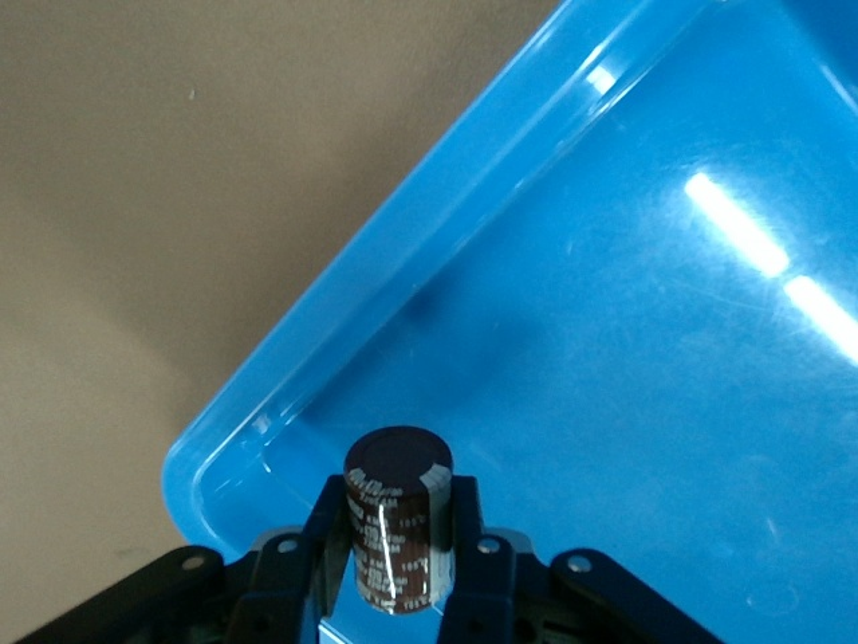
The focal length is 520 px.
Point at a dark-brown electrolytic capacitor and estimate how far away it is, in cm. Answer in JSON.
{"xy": [396, 515], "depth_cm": 13.2}
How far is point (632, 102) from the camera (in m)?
0.132
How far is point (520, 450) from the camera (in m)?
0.180
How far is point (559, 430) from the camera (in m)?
0.174
